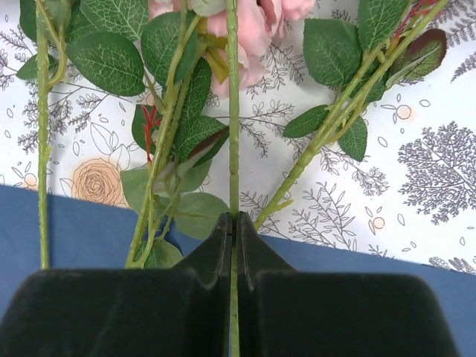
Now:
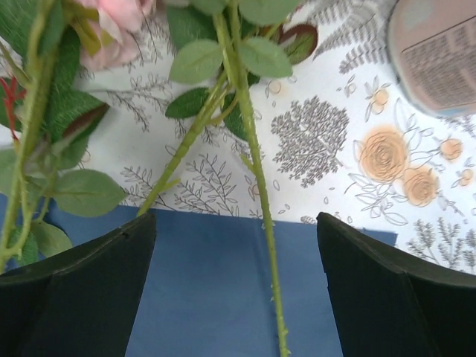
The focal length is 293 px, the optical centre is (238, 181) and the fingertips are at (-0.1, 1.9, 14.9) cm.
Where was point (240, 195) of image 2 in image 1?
[358, 228]
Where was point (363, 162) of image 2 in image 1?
out of view
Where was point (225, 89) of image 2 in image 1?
[347, 108]
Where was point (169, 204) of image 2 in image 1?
[283, 232]
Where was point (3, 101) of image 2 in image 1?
[143, 127]
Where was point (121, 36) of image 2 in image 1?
[248, 60]
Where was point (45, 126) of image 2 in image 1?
[174, 149]
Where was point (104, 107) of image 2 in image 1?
[227, 130]
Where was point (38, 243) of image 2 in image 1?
[157, 260]
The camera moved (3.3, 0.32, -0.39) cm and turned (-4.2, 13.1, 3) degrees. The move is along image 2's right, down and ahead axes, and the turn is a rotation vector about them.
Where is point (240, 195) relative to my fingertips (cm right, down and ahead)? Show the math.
Same point in image 1: (358, 228)
Lens distortion: small
Corrected for the turn = (358, 228) rotated by (4.2, -13.1, -3) degrees = (286, 200)
Parallax in x = 286 − 240 = 46 px
Pixels from centre = 286 − 238 = 48 px
Depth = (focal length × move right − pixels from centre × move ahead) / parallax = (293 × 3.3 − 48 × (-0.39)) / 46 = (966.9 − (-18.72)) / 46 = 985.62 / 46 = 21.4 cm
Right of the camera = (x − centre x) × depth / focal length = (240 − 238) × 21.4 / 293 = 0.1 cm
Down from the camera = (y − centre y) × depth / focal length = (195 − 181) × 21.4 / 293 = 1.0 cm
From the fingertips = (right, down, depth) − fingertips = (0.1, 1.0, 21.4) − (-0.1, 1.9, 14.9) = (0.2, -0.9, 6.5) cm
Would the fingertips close on that exact spot? no
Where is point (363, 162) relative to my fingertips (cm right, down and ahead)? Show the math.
Same point in image 1: out of view, so can't triangulate
Estimated depth ≈ 21.7 cm
Right of the camera = (x − centre x) × depth / focal length = (363 − 238) × 21.7 / 293 = 9.3 cm
Down from the camera = (y − centre y) × depth / focal length = (162 − 181) × 21.7 / 293 = -1.4 cm
From the fingertips = (right, down, depth) − fingertips = (9.3, -1.4, 21.7) − (-0.1, 1.9, 14.9) = (9.4, -3.3, 6.8) cm
Would the fingertips close on that exact spot? no
